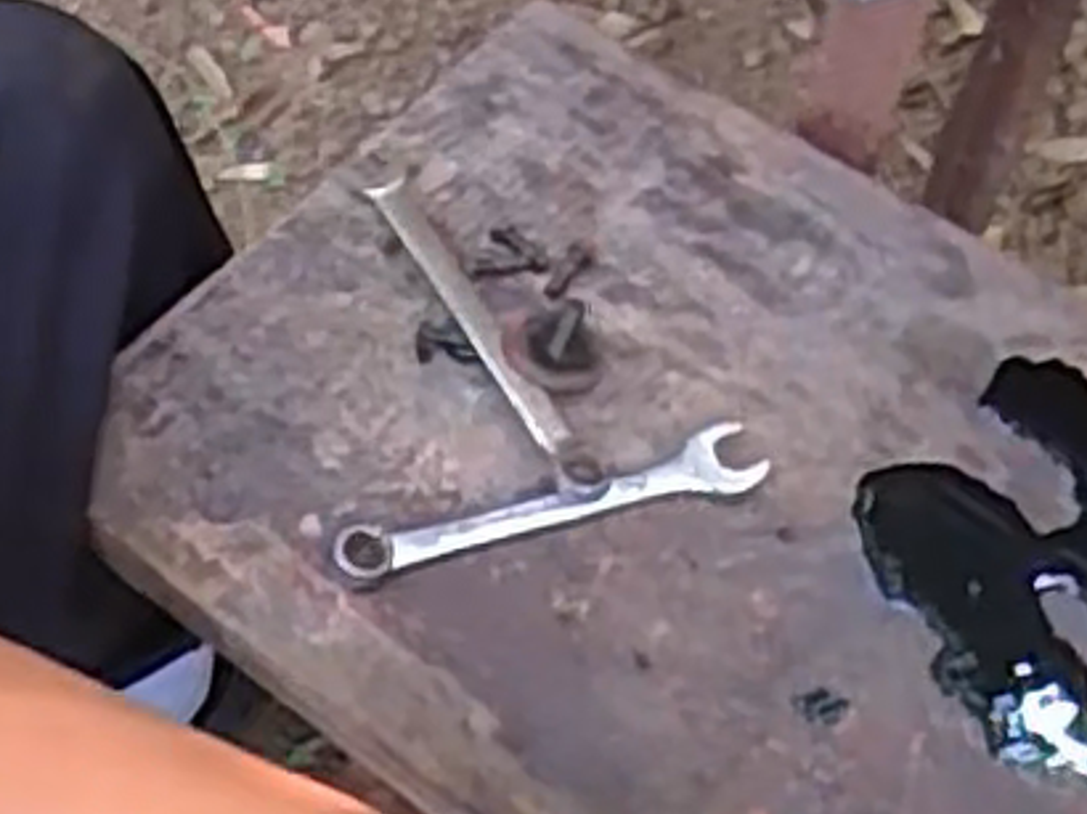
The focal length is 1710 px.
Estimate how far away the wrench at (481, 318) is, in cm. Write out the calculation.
Opposite edges: (379, 184), (586, 485)
Physical size across the line of sight: about 12.6 cm
Size in pixels = sqrt((586 - 379)^2 + (485 - 184)^2) = 365 px
Distance = focal length * physical size / size in pixels = 1710 * 12.6 / 365 = 59.0 cm
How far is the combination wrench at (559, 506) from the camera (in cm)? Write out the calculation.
Opposite edges: (336, 567), (765, 460)
Physical size across the line of sight: about 14.1 cm
Size in pixels = sqrt((765 - 336)^2 + (567 - 460)^2) = 442 px
Distance = focal length * physical size / size in pixels = 1710 * 14.1 / 442 = 54.5 cm
